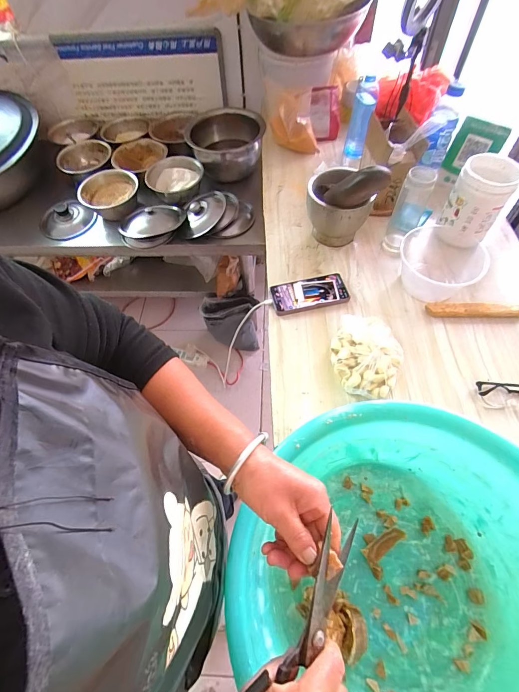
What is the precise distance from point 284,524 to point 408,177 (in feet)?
2.19

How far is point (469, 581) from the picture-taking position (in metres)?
0.50

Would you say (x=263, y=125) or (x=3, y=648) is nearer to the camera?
(x=3, y=648)

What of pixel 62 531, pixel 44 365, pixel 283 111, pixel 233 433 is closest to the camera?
pixel 62 531

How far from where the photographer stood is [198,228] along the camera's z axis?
1.14 m

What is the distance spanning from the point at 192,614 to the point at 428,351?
0.59 metres

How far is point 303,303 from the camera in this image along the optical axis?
0.73 meters

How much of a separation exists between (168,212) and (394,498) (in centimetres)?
102.1

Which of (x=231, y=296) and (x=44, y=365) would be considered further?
(x=231, y=296)

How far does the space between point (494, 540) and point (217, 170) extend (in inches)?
49.28

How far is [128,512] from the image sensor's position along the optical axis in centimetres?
20.6

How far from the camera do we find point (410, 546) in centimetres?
53.1

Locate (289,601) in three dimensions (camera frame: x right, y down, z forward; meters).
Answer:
(0.044, 0.372, 0.500)

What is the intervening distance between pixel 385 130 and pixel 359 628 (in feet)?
3.17

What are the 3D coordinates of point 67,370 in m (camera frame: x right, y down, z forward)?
(-0.125, 0.016, 0.222)

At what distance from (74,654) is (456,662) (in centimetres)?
55.6

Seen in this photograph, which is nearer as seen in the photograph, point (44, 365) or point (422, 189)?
point (44, 365)

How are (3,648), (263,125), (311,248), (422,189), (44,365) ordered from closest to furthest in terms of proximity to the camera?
(3,648), (44,365), (422,189), (311,248), (263,125)

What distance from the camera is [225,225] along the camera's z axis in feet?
3.52

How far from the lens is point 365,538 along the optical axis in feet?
1.75

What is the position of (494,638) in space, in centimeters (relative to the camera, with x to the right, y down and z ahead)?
(31.7, 39.4, 46.3)

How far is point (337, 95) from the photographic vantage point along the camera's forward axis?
1025 millimetres

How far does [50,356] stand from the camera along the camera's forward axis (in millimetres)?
215
